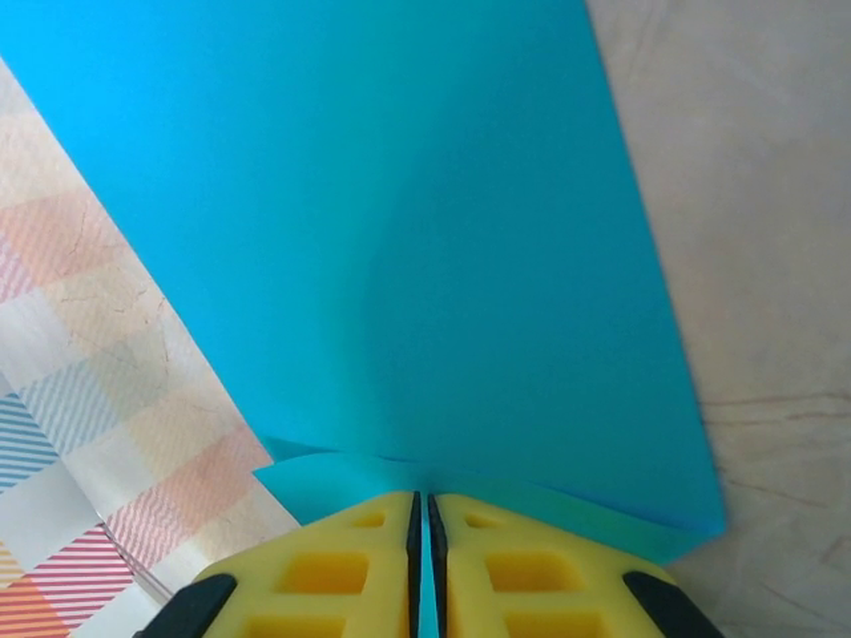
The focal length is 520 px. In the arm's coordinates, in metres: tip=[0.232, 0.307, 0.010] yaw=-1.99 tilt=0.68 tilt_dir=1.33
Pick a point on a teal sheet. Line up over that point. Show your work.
Teal sheet: pixel (376, 198)
Spot straight below the gripper: (434, 510)
Error right in the picture ~ -0.008 m
Error up in the picture ~ 0.057 m
Picture right, in the arm's axes = (cos(yaw), sin(yaw)) = (cos(-1.99), sin(-1.99)) = (-0.407, -0.913)
Picture up, in the arm's axes = (-sin(yaw), cos(yaw)) = (0.913, -0.407)
Move = error right * picture right + error up * picture up = -0.008 * (-0.407, -0.913) + 0.057 * (0.913, -0.407) = (0.055, -0.016) m
Goal = tip + move = (0.232, 0.307) + (0.055, -0.016) = (0.287, 0.291) m
Length of the move = sqrt(0.055**2 + (-0.016)**2) = 0.057 m
Lined up to begin with (within 0.02 m)? 0.057 >= 0.02, so no
